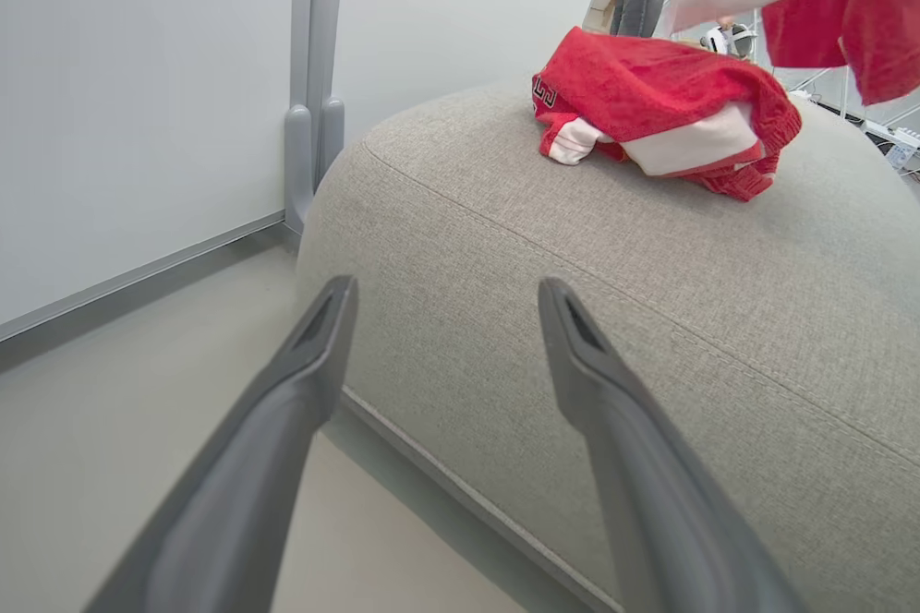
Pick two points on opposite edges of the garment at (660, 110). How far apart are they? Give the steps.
Physical span ≈ 18.3 cm
Edge pixels: (532, 84), (794, 139)
Span in pixels = sqrt((794 - 532)^2 + (139 - 84)^2) = 268 px
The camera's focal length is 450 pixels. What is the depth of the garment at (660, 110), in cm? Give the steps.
Depth = focal length * physical span / span in pixels = 450 * 18.3 / 268 = 30.7 cm
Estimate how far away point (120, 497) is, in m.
0.400
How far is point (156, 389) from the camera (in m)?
0.489
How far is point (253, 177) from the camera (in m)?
0.602
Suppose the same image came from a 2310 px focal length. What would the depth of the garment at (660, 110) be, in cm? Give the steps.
Depth = focal length * physical span / span in pixels = 2310 * 18.3 / 268 = 157.7 cm
